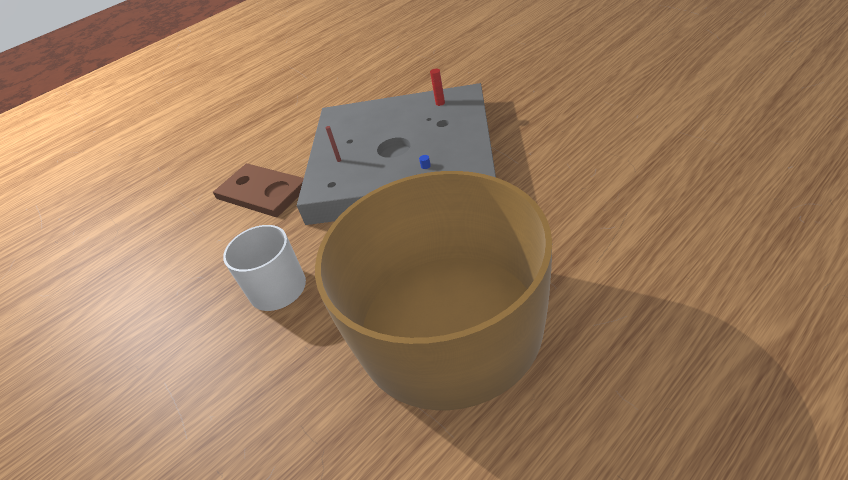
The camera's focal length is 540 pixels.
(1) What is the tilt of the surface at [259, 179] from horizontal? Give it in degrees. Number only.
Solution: 0
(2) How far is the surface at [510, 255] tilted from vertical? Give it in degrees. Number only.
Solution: 6
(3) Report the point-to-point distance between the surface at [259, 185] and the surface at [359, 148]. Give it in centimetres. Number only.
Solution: 9.8
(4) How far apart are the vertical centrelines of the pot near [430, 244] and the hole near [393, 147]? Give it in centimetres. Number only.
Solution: 18.6
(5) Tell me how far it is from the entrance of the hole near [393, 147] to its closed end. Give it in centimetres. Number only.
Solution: 0.9
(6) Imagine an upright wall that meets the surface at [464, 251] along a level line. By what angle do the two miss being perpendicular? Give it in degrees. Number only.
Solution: 83
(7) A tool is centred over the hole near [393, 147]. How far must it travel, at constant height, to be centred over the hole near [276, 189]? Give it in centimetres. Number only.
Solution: 11.1
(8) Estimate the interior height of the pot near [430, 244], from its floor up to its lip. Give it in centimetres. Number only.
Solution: 7.3
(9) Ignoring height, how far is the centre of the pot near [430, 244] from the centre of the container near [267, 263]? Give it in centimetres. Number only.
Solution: 13.8
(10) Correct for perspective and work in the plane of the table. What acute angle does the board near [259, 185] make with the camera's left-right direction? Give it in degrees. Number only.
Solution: 30
